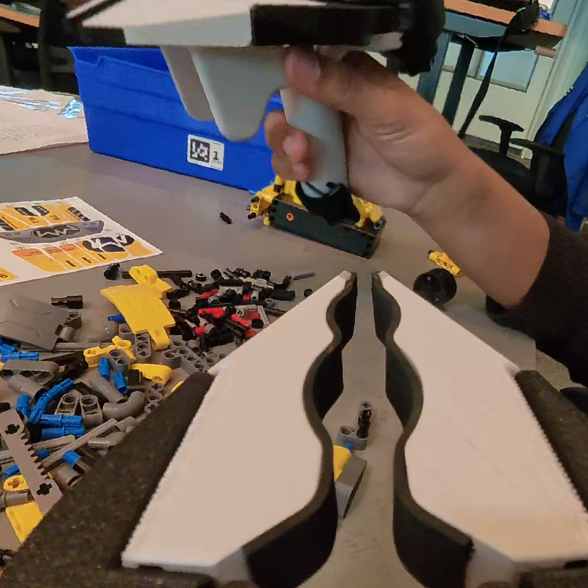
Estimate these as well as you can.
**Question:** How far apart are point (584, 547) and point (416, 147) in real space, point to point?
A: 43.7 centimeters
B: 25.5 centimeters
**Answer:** B: 25.5 centimeters

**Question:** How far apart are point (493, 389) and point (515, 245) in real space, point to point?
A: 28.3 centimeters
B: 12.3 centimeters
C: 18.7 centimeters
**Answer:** A: 28.3 centimeters

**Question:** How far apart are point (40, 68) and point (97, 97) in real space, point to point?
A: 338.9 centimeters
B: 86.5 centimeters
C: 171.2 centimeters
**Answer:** C: 171.2 centimeters

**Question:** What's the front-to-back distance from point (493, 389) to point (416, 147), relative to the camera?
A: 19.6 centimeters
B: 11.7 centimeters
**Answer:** A: 19.6 centimeters

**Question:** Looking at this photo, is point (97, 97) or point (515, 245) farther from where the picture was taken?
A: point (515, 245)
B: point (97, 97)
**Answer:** B: point (97, 97)

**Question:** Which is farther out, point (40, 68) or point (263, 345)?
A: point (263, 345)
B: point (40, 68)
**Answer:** B: point (40, 68)

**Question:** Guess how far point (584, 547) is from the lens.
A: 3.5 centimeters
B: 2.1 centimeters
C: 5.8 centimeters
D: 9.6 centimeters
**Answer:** C: 5.8 centimeters

